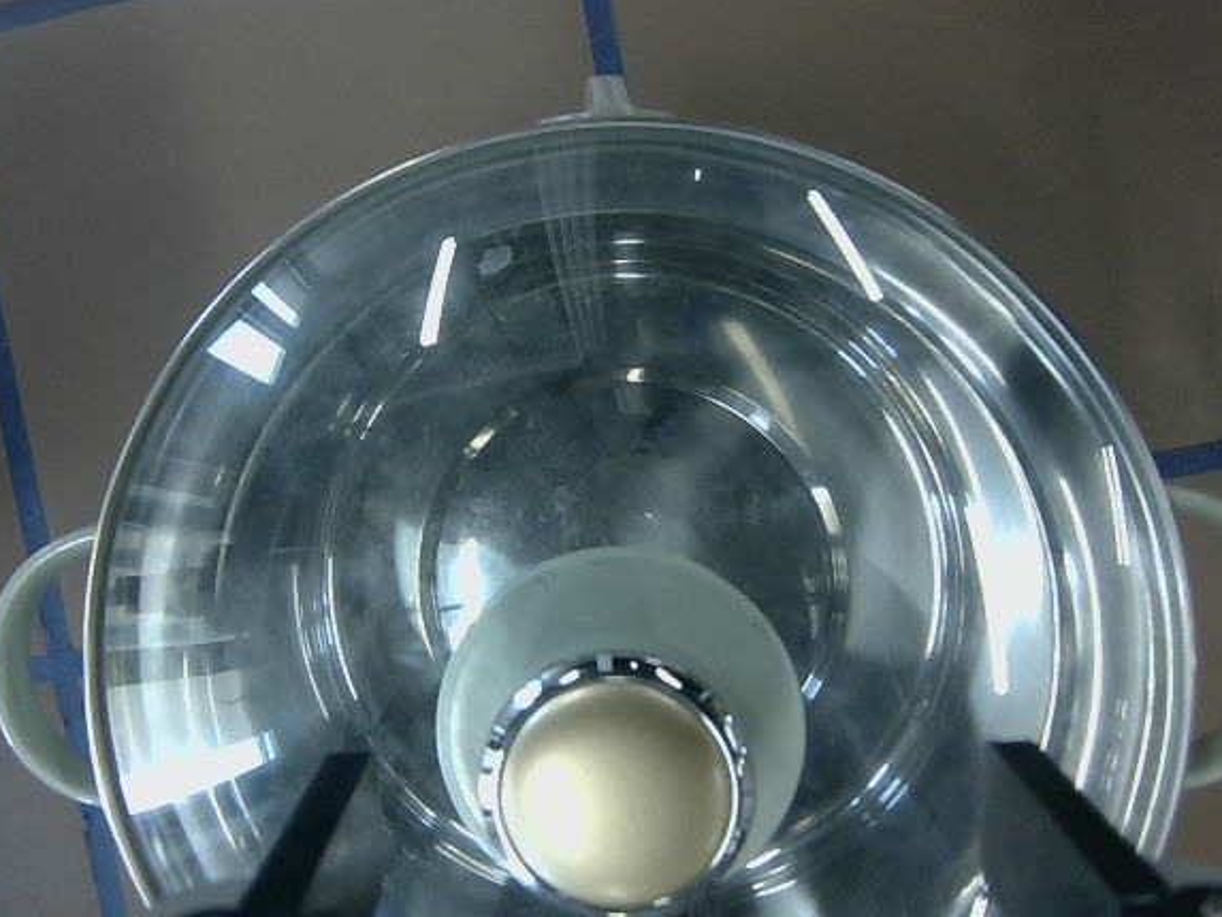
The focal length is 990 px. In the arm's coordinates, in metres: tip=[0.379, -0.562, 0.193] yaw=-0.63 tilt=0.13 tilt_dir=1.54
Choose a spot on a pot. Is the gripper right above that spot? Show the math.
Pot: at (628, 478)
Where the gripper would land: (672, 769)
Gap right in the image ~ -0.013 m
Gap up in the image ~ 0.039 m
Image right, in the arm's axes = (cos(yaw), sin(yaw)) = (cos(-0.63), sin(-0.63)) = (0.808, -0.589)
Image up, in the arm's axes = (-sin(yaw), cos(yaw)) = (0.589, 0.808)
Move = gap right * image right + gap up * image up = -0.013 * (0.808, -0.589) + 0.039 * (0.589, 0.808) = (0.012, 0.039) m
Target = tip + move = (0.379, -0.562) + (0.012, 0.039) = (0.391, -0.523) m
Length of the move = sqrt(0.012**2 + 0.039**2) = 0.041 m
Lined up (within 0.02 m)? 0.041 >= 0.02, so no
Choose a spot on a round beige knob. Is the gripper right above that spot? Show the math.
Round beige knob: at (619, 794)
Where the gripper would land: (672, 769)
Gap right in the image ~ -0.008 m
Gap up in the image ~ -0.002 m
Image right, in the arm's axes = (cos(yaw), sin(yaw)) = (cos(-0.63), sin(-0.63)) = (0.808, -0.589)
Image up, in the arm's axes = (-sin(yaw), cos(yaw)) = (0.589, 0.808)
Move = gap right * image right + gap up * image up = -0.008 * (0.808, -0.589) + (-0.002) * (0.589, 0.808) = (-0.008, 0.003) m
Target = tip + move = (0.379, -0.562) + (-0.008, 0.003) = (0.371, -0.559) m
Length of the move = sqrt((-0.008)**2 + 0.003**2) = 0.009 m
Lined up (within 0.02 m)? 0.009 < 0.02, so yes
